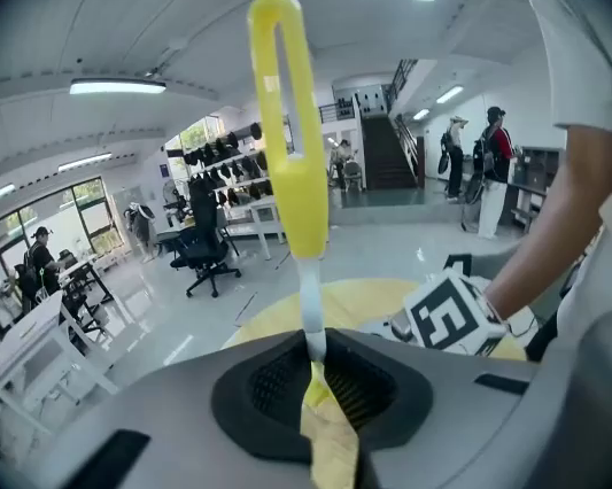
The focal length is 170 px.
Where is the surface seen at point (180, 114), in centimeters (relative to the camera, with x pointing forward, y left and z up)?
(261.9, 258.1, 267.9)

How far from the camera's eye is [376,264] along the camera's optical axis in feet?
5.89

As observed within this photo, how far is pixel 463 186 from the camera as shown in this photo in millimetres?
2699

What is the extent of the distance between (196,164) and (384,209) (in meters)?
3.43

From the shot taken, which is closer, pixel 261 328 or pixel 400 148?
pixel 261 328

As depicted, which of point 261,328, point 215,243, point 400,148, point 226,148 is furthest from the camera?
point 400,148

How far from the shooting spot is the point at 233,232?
3266 mm

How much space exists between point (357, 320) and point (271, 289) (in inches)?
56.55

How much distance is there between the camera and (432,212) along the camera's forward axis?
8.102 ft

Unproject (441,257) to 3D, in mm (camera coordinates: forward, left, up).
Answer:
(1641, -1519, -146)

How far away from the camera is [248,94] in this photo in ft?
8.13

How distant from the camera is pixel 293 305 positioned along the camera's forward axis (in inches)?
15.68

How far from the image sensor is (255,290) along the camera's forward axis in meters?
1.67

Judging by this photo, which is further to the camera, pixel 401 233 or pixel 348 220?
pixel 348 220

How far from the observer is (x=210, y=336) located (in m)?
1.19

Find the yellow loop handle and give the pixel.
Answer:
(287, 130)

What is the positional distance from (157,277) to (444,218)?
4.83 metres

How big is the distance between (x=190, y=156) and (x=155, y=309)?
2.60 meters
